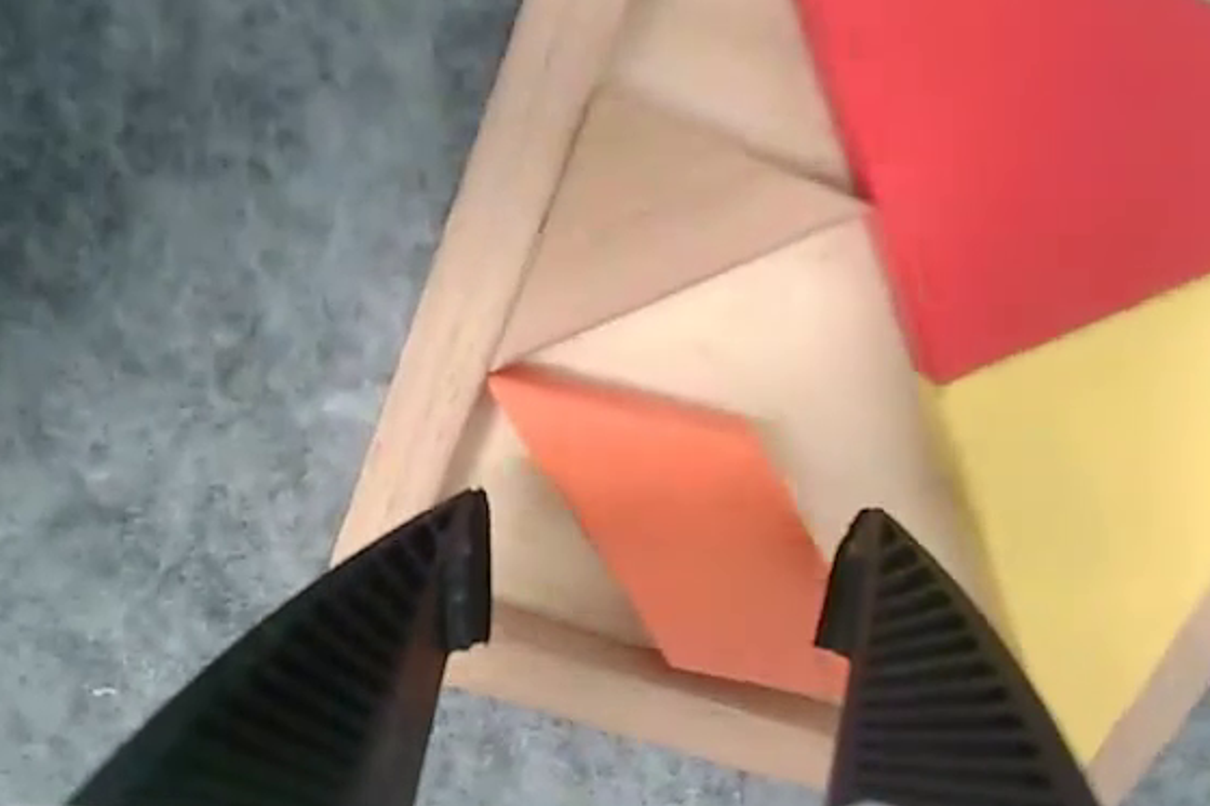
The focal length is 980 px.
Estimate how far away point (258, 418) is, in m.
0.126
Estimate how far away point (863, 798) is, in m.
0.077
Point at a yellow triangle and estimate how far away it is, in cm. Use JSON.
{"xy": [1100, 504], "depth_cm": 12.5}
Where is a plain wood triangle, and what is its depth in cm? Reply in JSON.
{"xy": [679, 202], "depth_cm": 11.6}
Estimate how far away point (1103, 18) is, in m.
0.108
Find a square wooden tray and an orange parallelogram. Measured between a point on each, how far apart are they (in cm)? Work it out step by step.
Square wooden tray: pixel (498, 221), depth: about 11.6 cm
Orange parallelogram: pixel (701, 534), depth: about 12.7 cm
Difference across the image: about 4.7 cm
Depth difference = 12.7 - 11.6 = 1.1 cm
Total distance = sqrt(difference across the image^2 + depth difference^2) = sqrt(4.7^2 + 1.1^2) = 4.8 cm
